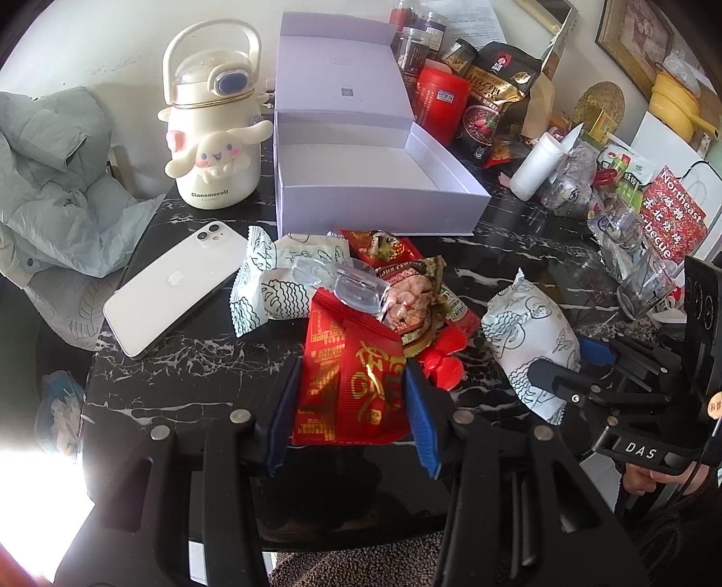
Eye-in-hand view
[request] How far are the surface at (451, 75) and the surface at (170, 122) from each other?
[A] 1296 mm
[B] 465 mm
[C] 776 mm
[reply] [B] 465 mm
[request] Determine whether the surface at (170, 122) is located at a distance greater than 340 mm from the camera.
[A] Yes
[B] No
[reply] [B] No
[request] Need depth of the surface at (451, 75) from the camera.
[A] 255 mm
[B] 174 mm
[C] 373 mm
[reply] [C] 373 mm
